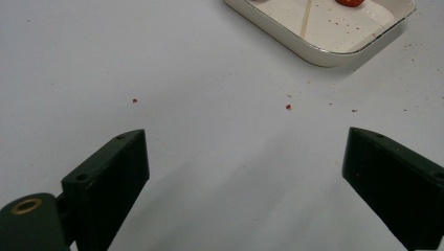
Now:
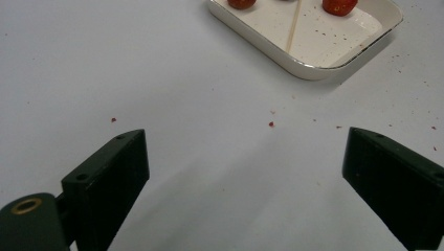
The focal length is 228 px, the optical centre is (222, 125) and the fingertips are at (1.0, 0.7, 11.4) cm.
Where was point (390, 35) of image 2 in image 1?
[402, 24]
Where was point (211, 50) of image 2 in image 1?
[226, 38]
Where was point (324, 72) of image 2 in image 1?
[339, 58]
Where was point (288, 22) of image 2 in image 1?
[301, 12]
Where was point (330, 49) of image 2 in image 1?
[343, 38]
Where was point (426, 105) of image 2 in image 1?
[440, 91]
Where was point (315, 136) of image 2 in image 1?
[332, 119]
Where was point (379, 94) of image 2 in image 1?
[393, 80]
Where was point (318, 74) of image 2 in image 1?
[333, 60]
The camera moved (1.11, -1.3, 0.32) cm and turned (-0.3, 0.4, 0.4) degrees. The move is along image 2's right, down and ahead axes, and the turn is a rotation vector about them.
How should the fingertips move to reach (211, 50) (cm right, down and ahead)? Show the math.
Match in image 1: (226, 38)
Lens distortion: small
With the camera's turn undone = (226, 38) rotated by (0.3, -0.4, -0.4) degrees = (224, 37)
Disparity in x = 224 - 211 = 13 px
Pixels from centre = 224 - 222 = 2 px
Depth = (focal length * move right - pixels from centre * move ahead) / disparity = (228 * 1.11 - 2 * 0.32) / 13 = (253.08 - 0.64) / 13 = 252.44 / 13 = 19.4 cm
Right of the camera = (x - centre x) * depth / focal length = (211 - 222) * 19.4 / 228 = -0.9 cm
Down from the camera = (y - centre y) * depth / focal length = (50 - 125) * 19.4 / 228 = -6.4 cm
From the fingertips = (right, down, depth) - fingertips = (-0.9, -6.4, 19.4) - (1.0, 0.7, 11.4) = (-1.9, -7.1, 8.0) cm
Between the fingers? no
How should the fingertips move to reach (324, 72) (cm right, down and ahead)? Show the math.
Match in image 1: (339, 58)
Lens distortion: small
With the camera's turn undone = (339, 58) rotated by (0.3, -0.4, -0.4) degrees = (337, 56)
Disparity in y = 56 - 72 = -16 px
Pixels from centre = 56 - 125 = -69 px
Depth = (focal length * move down - pixels from centre * move ahead) / disparity = (228 * (-1.3) - (-69) * 0.32) / (-16) = (-296.4 - (-22.08)) / (-16) = -274.32 / (-16) = 17.1 cm
Right of the camera = (x - centre x) * depth / focal length = (324 - 222) * 17.1 / 228 = 7.7 cm
Down from the camera = (y - centre y) * depth / focal length = (72 - 125) * 17.1 / 228 = -4.0 cm
From the fingertips = (right, down, depth) - fingertips = (7.7, -4.0, 17.1) - (1.0, 0.7, 11.4) = (6.7, -4.7, 5.7) cm
Between the fingers? no
